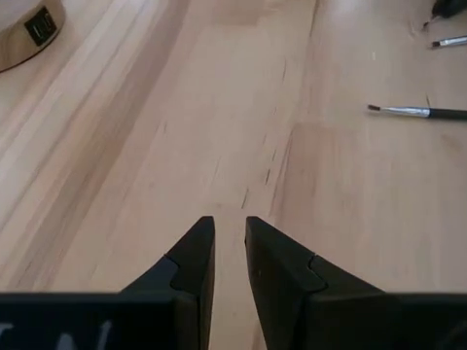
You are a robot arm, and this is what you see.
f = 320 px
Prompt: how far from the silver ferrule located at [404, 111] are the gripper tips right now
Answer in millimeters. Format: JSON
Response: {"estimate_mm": 180}

